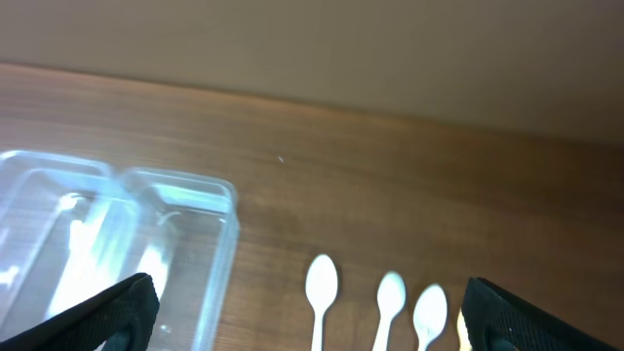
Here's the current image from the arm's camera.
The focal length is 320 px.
Operator: Could you tell me the side and height adjustment to line the gripper up with the white plastic spoon near (430, 311)?
Robot: right by 14.3 centimeters, down by 23.3 centimeters
